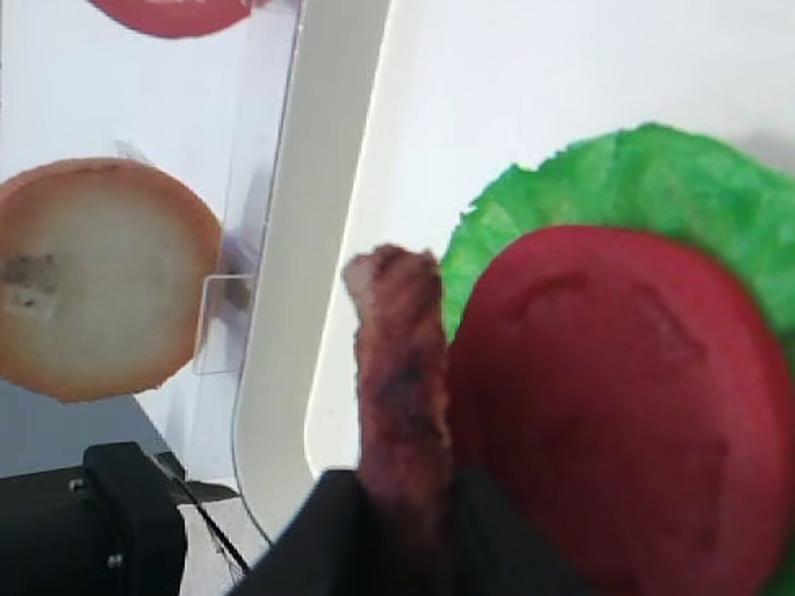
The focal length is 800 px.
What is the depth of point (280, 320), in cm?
27.3
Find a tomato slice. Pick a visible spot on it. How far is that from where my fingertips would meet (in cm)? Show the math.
Where the fingertips would meet: at (404, 521), depth ≈ 12.2 cm
Tomato slice: at (625, 398), depth ≈ 14.4 cm
Ahead = object depth - fingertip depth = 14.4 - 12.2 = 2.2 cm
Right of the fingertips ≈ 4.0 cm
Down from the fingertips ≈ -1.8 cm
Total distance = √(ahead² + right² + down²) = √(2.2² + 4.0² + (-1.8)²) = 4.9 cm
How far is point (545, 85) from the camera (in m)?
0.192
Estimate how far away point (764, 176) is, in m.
0.129
